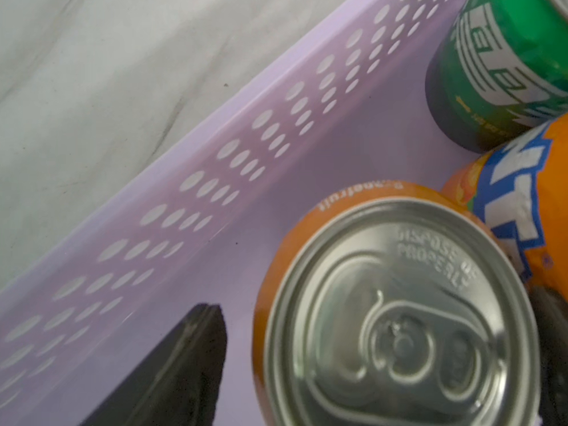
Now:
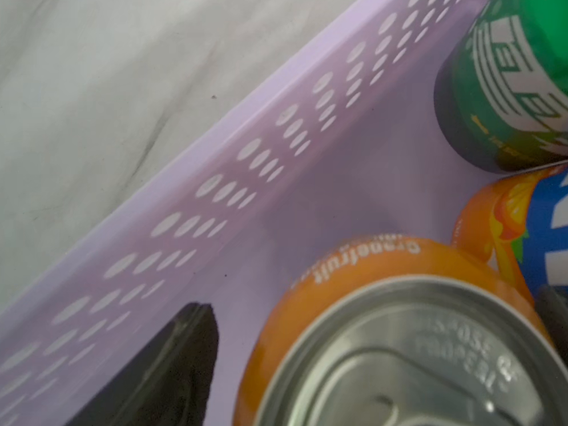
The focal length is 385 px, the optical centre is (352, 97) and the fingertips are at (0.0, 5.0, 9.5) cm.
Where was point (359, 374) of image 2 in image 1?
[351, 272]
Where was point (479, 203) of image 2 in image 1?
[456, 177]
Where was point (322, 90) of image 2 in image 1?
[324, 71]
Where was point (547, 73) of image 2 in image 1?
[513, 50]
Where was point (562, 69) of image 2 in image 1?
[523, 45]
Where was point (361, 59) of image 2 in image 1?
[359, 46]
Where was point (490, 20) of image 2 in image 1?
[469, 10]
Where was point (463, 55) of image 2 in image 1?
[449, 43]
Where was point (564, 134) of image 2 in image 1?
[530, 105]
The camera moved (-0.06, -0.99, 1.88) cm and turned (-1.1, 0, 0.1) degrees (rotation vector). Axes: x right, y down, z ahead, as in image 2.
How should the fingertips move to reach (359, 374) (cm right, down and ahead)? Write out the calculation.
In image 1: (351, 272)
Lens distortion: small
Corrected for the turn = (351, 272) rotated by (1.1, 0, -0.1) degrees = (351, 263)
Parallax in y = 263 − 374 = -111 px
Pixels from centre = 263 − 97 = 166 px
Depth = (focal length × move down − pixels from centre × move ahead) ÷ parallax = (385 × (-0.99) − 166 × 1.88) ÷ (-111) = (-381.15 − 312.08) ÷ (-111) = -693.23 ÷ (-111) = 6.2 cm
Right of the camera ≈ 0.1 cm
Down from the camera ≈ 4.2 cm
Offset = (right, down, depth) − fingertips = (0.1, 4.2, 6.2) − (0.0, 5.0, 9.5) = (0.1, -0.8, -3.3) cm
Is that point where the fingertips would close? no
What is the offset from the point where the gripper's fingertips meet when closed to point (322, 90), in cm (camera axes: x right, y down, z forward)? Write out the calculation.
In image 1: (324, 71)
Lens distortion: small
Corrected for the turn = (324, 71) rotated by (1.1, 0, -0.1) degrees = (324, 64)
Parallax in y = 64 − 90 = -26 px
Pixels from centre = 64 − 97 = -33 px
Depth = (focal length × move down − pixels from centre × move ahead) ÷ parallax = (385 × (-0.99) − (-33) × 1.88) ÷ (-26) = (-381.15 − (-62.04)) ÷ (-26) = -319.11 ÷ (-26) = 12.3 cm
Right of the camera = (x − centre x) × depth ÷ focal length = (322 − 352) × 12.3 ÷ 385 = -1.0 cm
Down from the camera = (y − centre y) × depth ÷ focal length = (90 − 97) × 12.3 ÷ 385 = -0.2 cm
Offset = (right, down, depth) − fingertips = (-1.0, -0.2, 12.3) − (0.0, 5.0, 9.5) = (-1.0, -5.2, 2.8) cm
Is that point where the fingertips would close? no
